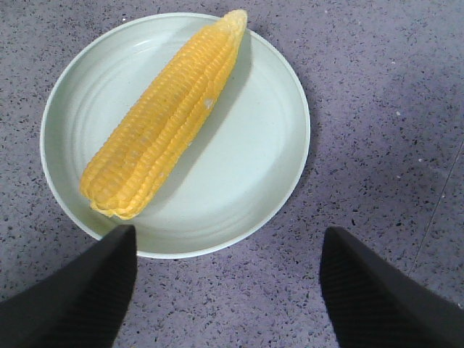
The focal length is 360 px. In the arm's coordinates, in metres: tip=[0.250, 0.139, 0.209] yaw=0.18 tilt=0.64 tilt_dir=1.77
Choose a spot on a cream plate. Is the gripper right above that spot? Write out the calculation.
Cream plate: at (237, 174)
Spot straight below the gripper: (230, 256)
Gap right in the image ≈ 0.005 m
Gap up in the image ≈ 0.061 m
Image right, in the arm's axes = (cos(yaw), sin(yaw)) = (cos(0.18), sin(0.18)) = (0.984, 0.179)
Image up, in the arm's axes = (-sin(yaw), cos(yaw)) = (-0.179, 0.984)
Move = gap right × image right + gap up × image up = 0.005 × (0.984, 0.179) + 0.061 × (-0.179, 0.984) = (-0.006, 0.061) m
New position = tip + move = (0.250, 0.139) + (-0.006, 0.061) = (0.244, 0.200) m
Distance to move = √((-0.006)² + 0.061²) = 0.061 m
Lined up (within 0.02 m)? 0.061 ≥ 0.02, so no
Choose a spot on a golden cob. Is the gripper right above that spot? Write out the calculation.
Golden cob: at (123, 177)
Spot straight below the gripper: (230, 256)
Gap right in the image ≈ -0.068 m
Gap up in the image ≈ 0.047 m
Image right, in the arm's axes = (cos(yaw), sin(yaw)) = (cos(0.18), sin(0.18)) = (0.984, 0.179)
Image up, in the arm's axes = (-sin(yaw), cos(yaw)) = (-0.179, 0.984)
Move = gap right × image right + gap up × image up = -0.068 × (0.984, 0.179) + 0.047 × (-0.179, 0.984) = (-0.075, 0.034) m
New position = tip + move = (0.250, 0.139) + (-0.075, 0.034) = (0.175, 0.173) m
Distance to move = √((-0.075)² + 0.034²) = 0.082 m
Lined up (within 0.02 m)? 0.082 ≥ 0.02, so no
